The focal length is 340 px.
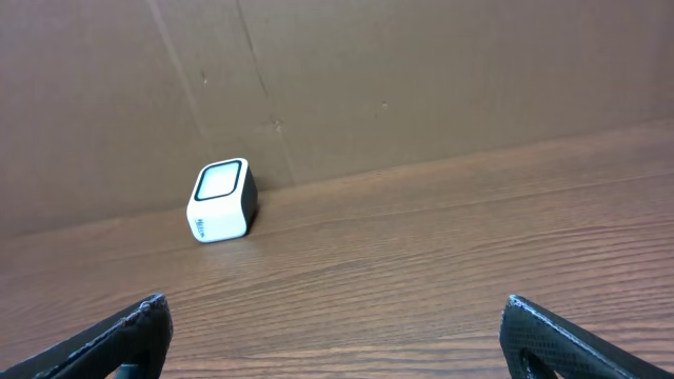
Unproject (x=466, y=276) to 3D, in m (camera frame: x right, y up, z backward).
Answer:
(0.135, -0.090, -0.348)

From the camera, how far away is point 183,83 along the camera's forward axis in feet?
1.971

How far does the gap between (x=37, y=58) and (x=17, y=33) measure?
0.045m

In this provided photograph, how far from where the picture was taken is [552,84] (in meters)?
0.544

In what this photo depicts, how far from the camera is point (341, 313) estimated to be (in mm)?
343

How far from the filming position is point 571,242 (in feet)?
1.161

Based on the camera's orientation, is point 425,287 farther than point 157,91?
No

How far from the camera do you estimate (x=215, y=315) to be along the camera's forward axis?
0.384 meters

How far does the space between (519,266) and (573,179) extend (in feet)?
0.654

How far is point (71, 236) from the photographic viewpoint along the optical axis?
700 mm

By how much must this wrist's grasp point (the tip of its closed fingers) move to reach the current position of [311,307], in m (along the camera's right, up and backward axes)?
(-0.024, -0.092, -0.264)

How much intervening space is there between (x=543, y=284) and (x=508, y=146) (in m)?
0.337

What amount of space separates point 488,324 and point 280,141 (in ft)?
1.502

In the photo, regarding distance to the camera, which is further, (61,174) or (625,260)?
(61,174)

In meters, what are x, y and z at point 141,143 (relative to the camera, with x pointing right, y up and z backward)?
(-0.375, 0.086, -0.662)

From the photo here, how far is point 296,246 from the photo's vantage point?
468 mm

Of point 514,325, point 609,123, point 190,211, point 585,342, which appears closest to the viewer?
point 585,342

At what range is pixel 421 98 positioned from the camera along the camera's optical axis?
572mm

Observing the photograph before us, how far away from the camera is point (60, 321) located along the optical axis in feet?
1.450

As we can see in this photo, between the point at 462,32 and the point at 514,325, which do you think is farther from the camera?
the point at 462,32

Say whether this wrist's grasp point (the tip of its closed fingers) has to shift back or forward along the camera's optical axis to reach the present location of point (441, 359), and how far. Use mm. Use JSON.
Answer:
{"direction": "forward", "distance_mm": 179}

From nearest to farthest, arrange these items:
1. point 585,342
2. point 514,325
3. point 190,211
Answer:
point 585,342 → point 514,325 → point 190,211

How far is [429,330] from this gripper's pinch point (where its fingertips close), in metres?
0.241

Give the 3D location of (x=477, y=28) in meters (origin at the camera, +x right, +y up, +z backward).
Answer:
(0.220, 0.243, -0.518)

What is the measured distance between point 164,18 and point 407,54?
1.310ft

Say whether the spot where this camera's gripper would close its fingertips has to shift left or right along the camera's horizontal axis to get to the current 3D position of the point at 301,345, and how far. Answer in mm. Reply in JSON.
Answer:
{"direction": "left", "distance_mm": 30}

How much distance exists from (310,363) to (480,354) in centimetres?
14.3
